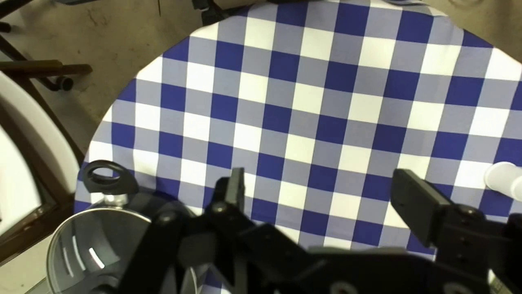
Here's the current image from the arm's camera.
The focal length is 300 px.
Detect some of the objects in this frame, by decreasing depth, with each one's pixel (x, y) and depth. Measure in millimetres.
- black pot with glass lid: [90, 252], 471 mm
- white plastic cup: [505, 178], 413 mm

